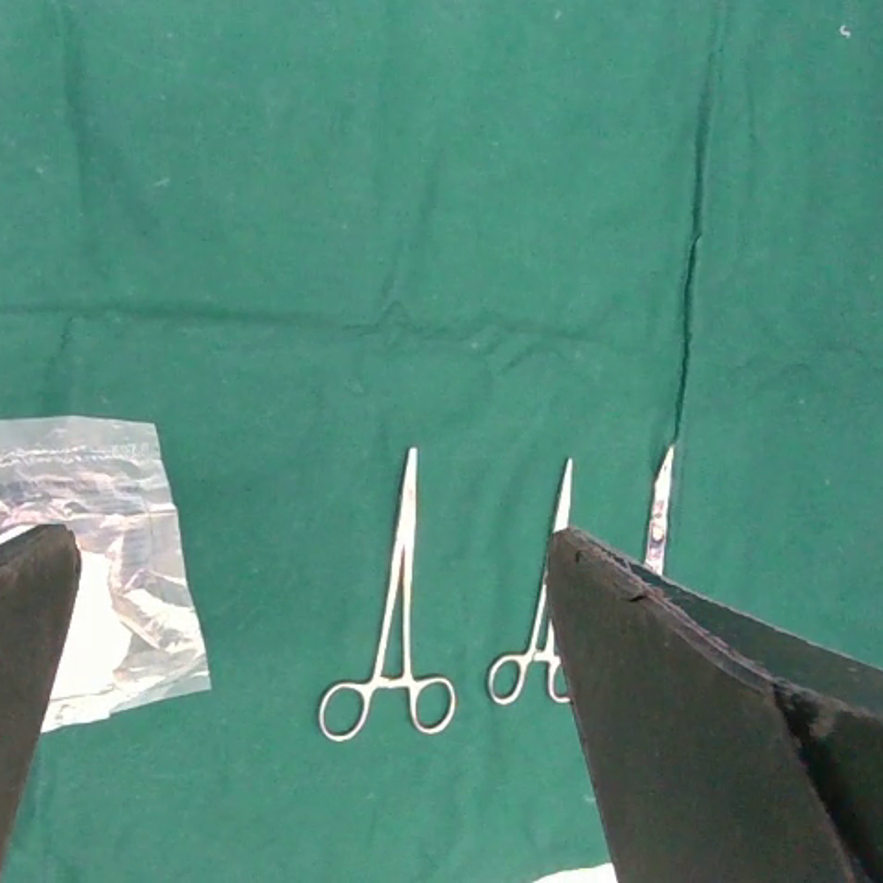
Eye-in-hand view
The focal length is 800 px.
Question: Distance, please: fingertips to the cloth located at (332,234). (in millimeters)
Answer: 220 mm.

